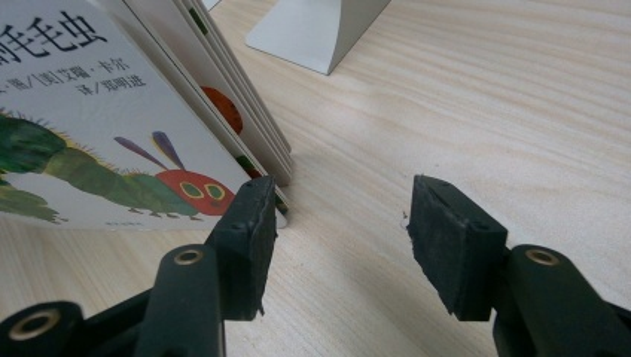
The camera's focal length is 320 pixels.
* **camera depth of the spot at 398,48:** 0.200 metres
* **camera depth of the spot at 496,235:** 0.069 metres
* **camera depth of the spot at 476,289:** 0.073 metres
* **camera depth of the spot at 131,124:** 0.088 metres
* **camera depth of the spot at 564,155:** 0.146 metres
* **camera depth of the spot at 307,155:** 0.183 metres
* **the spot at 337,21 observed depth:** 0.224 metres
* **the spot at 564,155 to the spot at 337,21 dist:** 0.159 metres
